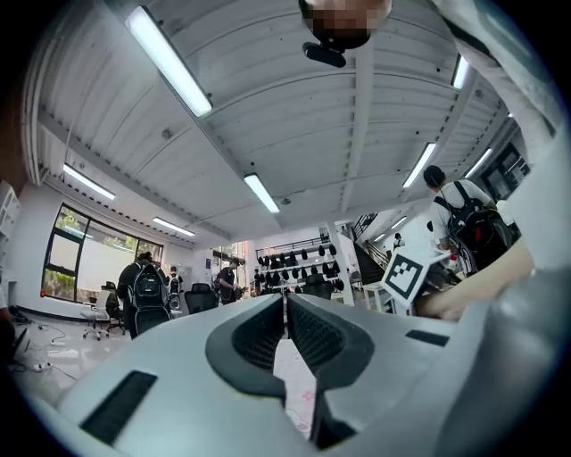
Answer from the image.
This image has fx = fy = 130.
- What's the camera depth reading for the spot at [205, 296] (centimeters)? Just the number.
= 188
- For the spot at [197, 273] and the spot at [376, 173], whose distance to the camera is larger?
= spot at [197, 273]
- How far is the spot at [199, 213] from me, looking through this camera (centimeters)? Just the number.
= 315
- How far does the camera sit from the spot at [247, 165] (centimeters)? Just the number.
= 210
